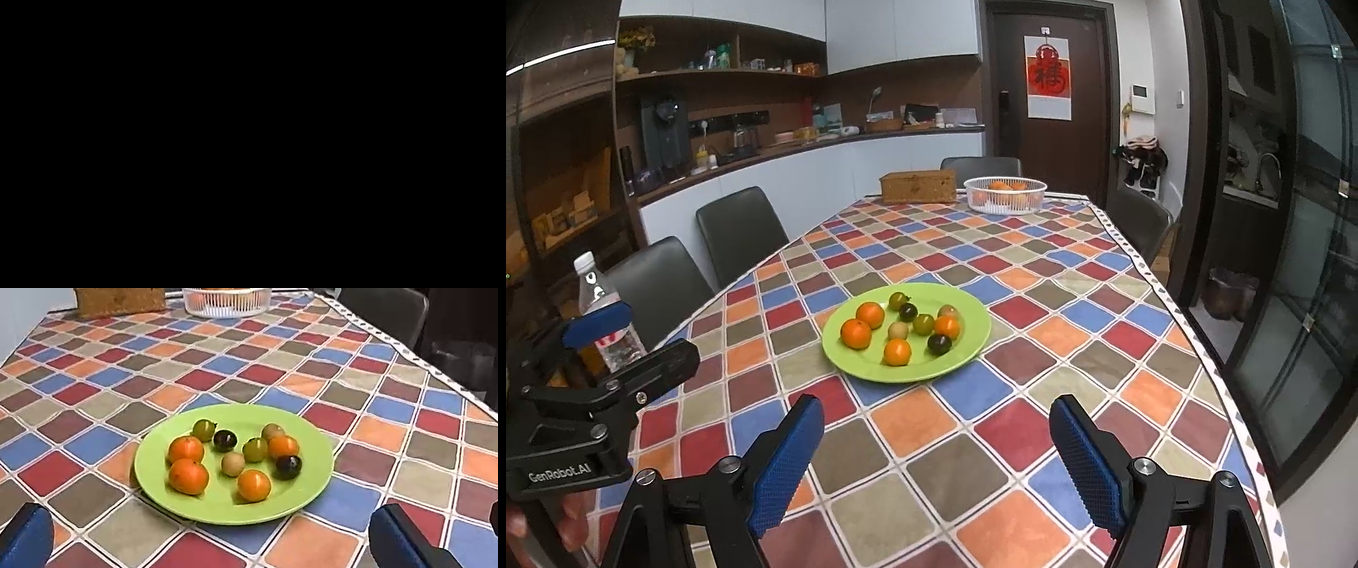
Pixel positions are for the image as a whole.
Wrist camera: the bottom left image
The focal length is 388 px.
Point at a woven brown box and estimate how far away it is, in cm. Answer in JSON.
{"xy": [120, 293], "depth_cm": 104.2}
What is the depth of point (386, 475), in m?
0.41
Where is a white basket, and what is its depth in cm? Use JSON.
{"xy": [226, 297], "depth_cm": 95.0}
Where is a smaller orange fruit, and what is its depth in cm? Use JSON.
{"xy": [284, 445], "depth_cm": 42.3}
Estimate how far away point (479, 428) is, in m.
0.47
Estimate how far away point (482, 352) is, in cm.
205.4
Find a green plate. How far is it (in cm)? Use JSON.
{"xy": [279, 505], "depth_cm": 35.6}
